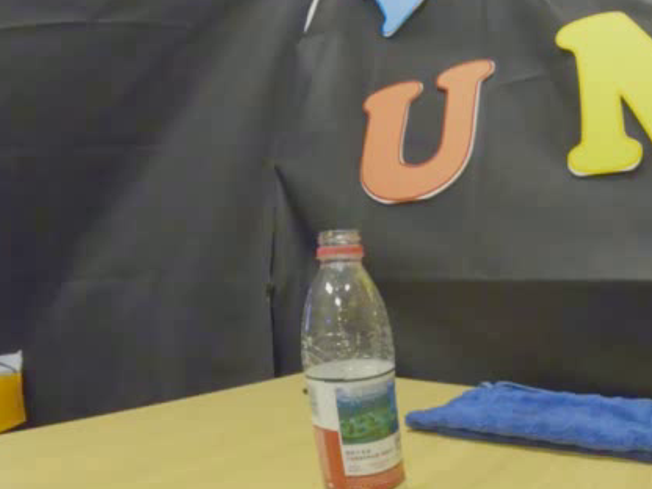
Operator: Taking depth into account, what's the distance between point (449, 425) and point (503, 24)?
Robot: 81.0 centimetres
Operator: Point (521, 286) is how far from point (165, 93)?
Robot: 103.5 centimetres
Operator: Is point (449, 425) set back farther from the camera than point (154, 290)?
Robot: No
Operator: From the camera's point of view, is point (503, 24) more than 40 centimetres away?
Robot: Yes
